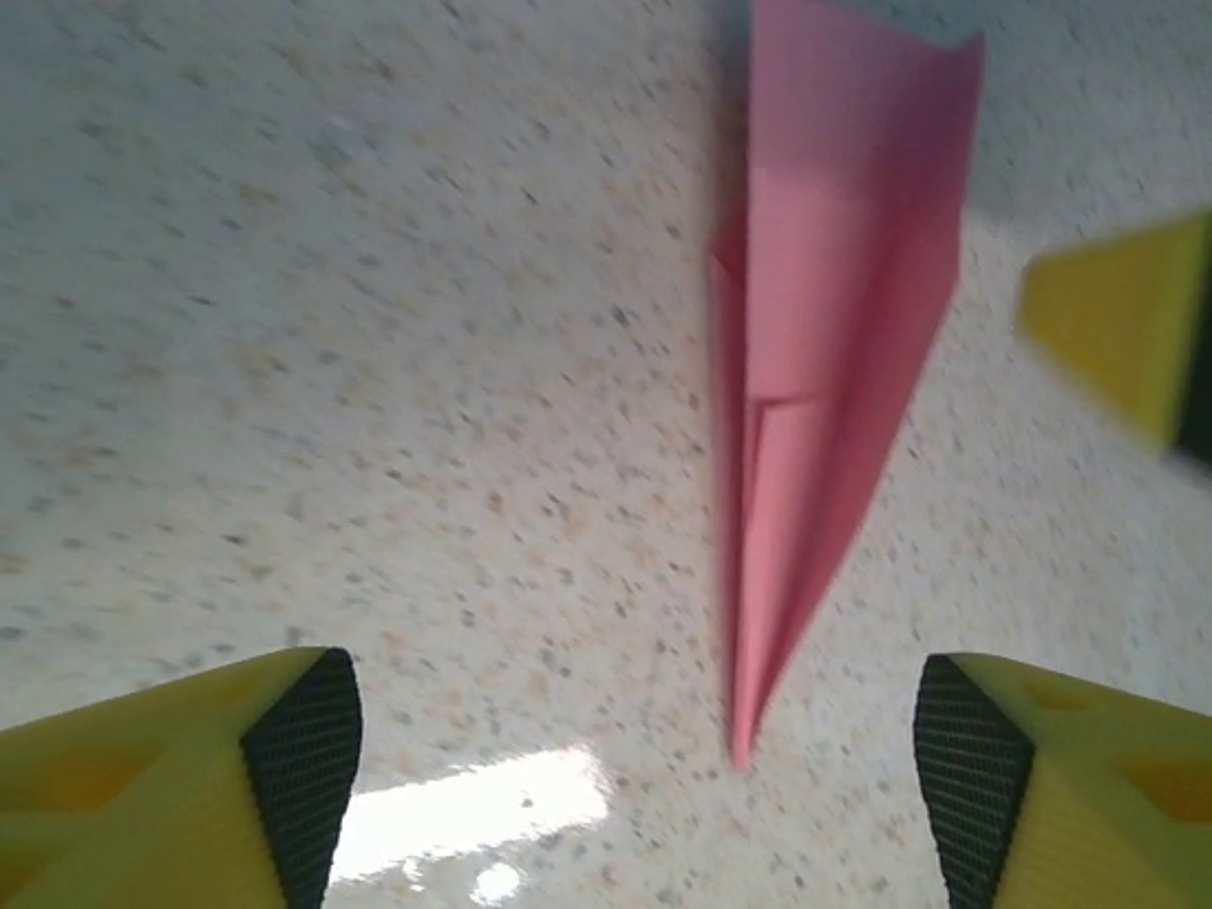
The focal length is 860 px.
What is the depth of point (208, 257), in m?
0.15
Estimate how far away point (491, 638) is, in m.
0.18
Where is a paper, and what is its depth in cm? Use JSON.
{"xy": [837, 257], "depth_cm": 23.0}
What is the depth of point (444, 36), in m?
0.18
